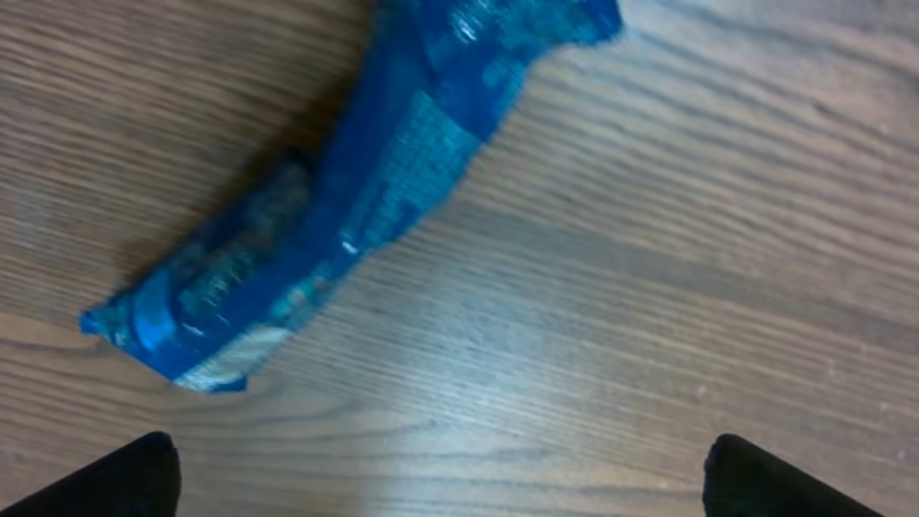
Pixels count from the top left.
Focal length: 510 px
depth of the blue packet seen at (249, 276) 13.3cm
With respect to the gripper, is the blue packet seen at (249, 276) located on the left or on the right? Left
image from the wrist: is it up or down to get on the blue packet seen at (249, 276) Up
